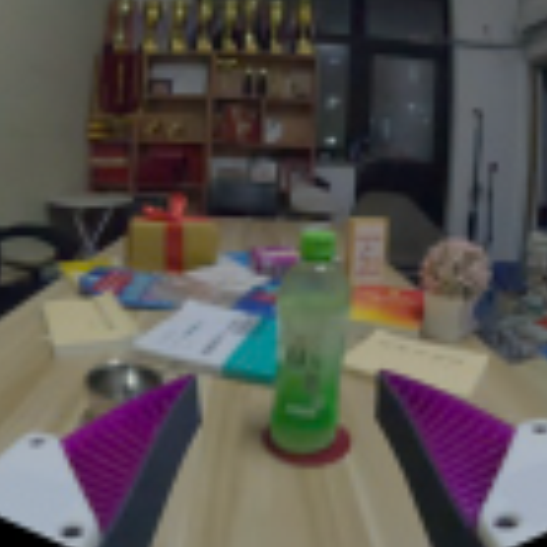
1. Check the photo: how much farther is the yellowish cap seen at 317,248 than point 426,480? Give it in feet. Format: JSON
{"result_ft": 0.8}
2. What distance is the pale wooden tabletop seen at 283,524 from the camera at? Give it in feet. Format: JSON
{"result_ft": 1.0}
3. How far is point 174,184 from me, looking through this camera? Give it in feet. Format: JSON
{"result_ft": 10.5}
